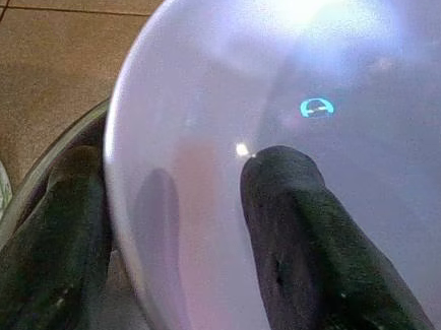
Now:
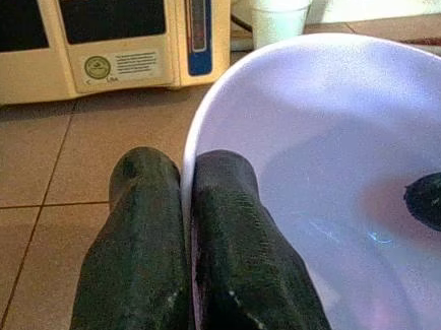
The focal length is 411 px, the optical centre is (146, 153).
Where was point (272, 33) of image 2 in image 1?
out of view
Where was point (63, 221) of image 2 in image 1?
[30, 24]
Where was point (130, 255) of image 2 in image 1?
on the gripper
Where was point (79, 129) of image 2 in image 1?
out of view
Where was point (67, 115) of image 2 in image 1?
out of view
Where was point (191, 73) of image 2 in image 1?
out of view
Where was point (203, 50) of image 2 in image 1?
out of view
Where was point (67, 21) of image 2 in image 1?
out of view
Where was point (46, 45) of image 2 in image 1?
out of view
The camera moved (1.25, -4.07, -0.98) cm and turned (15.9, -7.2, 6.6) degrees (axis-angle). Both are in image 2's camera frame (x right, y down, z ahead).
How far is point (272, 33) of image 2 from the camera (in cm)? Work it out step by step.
Match in image 1: out of view, so can't triangulate
Depth by eye ~ 34.8 cm
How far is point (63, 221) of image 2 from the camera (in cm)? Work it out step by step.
Match in image 1: (30, 24)
Lens distortion: small
Without the rotation = (30, 24) rotated by (-15.9, 7.2, -6.6) degrees = (81, 154)
Disparity in y = 154 - 221 = -67 px
Pixels from centre = 154 - 153 = 1 px
Depth = (focal length * move down - pixels from centre * move ahead) / disparity = (411 * (-4.07) - 1 * (-0.98)) / (-67) = (-1672.77 - (-0.98)) / (-67) = -1671.79 / (-67) = 25.0 cm
